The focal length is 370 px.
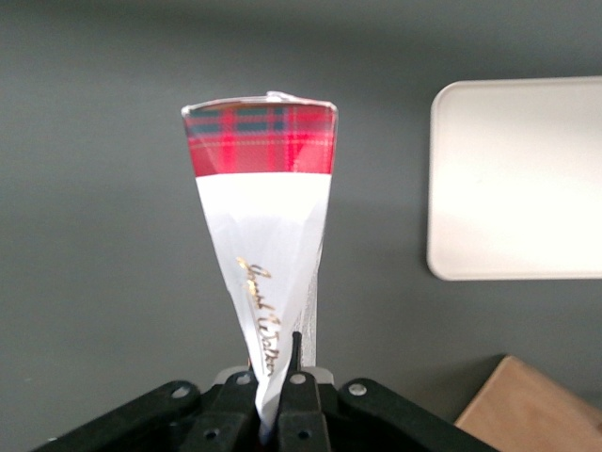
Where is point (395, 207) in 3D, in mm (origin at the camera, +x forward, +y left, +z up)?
(510, -128, 32)

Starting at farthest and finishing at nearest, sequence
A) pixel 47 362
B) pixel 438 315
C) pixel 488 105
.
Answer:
pixel 47 362
pixel 438 315
pixel 488 105

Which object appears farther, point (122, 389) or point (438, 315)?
point (122, 389)

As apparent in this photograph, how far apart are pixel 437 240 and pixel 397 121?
17.5cm

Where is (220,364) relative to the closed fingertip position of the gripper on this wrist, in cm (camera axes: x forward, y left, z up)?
(39.9, 11.6, -15.4)

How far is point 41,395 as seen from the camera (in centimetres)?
58.6

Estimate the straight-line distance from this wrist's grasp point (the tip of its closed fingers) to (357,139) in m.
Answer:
0.387

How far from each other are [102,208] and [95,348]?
22.3 cm

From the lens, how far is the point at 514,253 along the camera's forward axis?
1.677 ft

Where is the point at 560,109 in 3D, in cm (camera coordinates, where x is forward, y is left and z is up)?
(47.8, -33.8, 16.0)

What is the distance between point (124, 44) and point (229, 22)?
14.7cm

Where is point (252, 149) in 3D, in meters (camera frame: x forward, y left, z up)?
(0.114, 0.016, 0.025)

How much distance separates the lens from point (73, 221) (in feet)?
1.756

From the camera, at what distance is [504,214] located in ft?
1.651

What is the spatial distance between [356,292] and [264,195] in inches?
17.29

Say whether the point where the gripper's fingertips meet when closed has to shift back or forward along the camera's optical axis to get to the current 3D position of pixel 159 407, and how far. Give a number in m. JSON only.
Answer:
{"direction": "back", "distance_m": 0.062}

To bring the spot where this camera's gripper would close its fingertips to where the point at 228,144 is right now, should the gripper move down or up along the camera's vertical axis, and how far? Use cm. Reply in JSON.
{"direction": "up", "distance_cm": 7.9}

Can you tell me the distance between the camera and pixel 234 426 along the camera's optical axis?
0.286 ft

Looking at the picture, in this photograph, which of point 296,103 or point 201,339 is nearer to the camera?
point 296,103

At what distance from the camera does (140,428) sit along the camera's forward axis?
3.68 inches

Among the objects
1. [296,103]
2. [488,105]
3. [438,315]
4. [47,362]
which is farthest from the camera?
[47,362]

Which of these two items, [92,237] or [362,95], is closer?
[362,95]

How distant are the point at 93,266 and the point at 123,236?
2.67 inches

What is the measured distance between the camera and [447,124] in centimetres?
48.8

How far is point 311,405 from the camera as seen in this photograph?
0.100 m

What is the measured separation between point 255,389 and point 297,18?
489 mm

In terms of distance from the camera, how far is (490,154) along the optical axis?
1.612 ft
